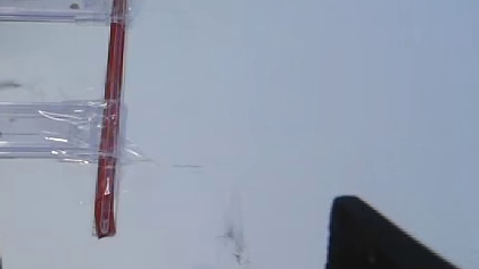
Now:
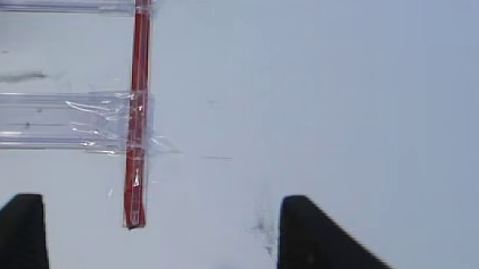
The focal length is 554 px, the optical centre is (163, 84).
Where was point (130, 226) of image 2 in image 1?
[99, 235]
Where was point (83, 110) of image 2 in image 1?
[56, 119]
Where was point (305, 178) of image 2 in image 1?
[275, 186]
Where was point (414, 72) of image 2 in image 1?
[385, 80]
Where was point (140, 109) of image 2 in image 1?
[113, 118]
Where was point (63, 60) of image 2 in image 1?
[37, 69]
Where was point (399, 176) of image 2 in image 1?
[369, 183]
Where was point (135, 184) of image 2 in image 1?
[106, 193]
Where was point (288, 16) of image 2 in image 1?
[262, 25]
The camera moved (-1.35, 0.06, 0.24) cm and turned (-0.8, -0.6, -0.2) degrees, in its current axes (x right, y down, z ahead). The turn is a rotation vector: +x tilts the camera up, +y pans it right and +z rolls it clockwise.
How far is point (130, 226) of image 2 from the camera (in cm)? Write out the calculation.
In image 1: (99, 235)
Lens distortion: small
Without the rotation = (99, 235) rotated by (0.8, 0.6, 0.2) degrees = (105, 226)
Parallax in x = 105 - 130 = -25 px
Pixels from centre = 105 - 163 = -58 px
Depth = (focal length * move right - pixels from centre * move ahead) / parallax = (554 * (-1.35) - (-58) * 0.24) / (-25) = (-747.9 - (-13.92)) / (-25) = -733.98 / (-25) = 29.4 cm
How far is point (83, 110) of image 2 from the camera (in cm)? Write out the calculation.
In image 1: (56, 119)
Lens distortion: small
Without the rotation = (56, 119) rotated by (0.8, 0.6, 0.2) degrees = (62, 111)
Parallax in x = 62 - 83 = -21 px
Pixels from centre = 62 - 163 = -101 px
Depth = (focal length * move right - pixels from centre * move ahead) / parallax = (554 * (-1.35) - (-101) * 0.24) / (-21) = (-747.9 - (-24.24)) / (-21) = -723.66 / (-21) = 34.5 cm
